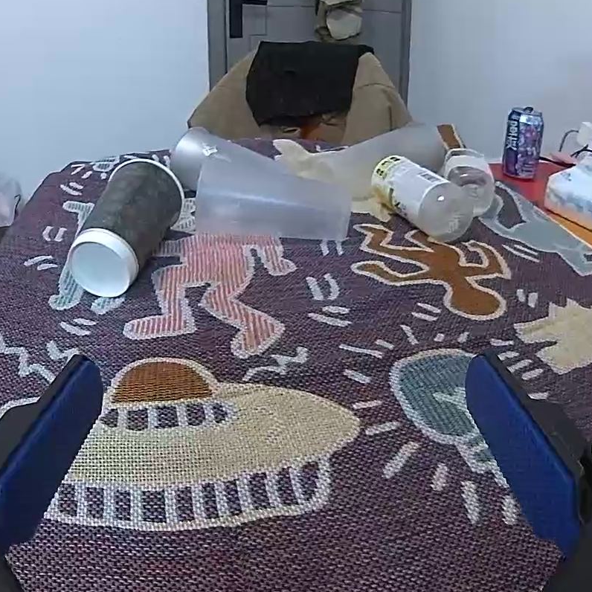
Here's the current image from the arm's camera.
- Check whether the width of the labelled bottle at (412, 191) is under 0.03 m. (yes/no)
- no
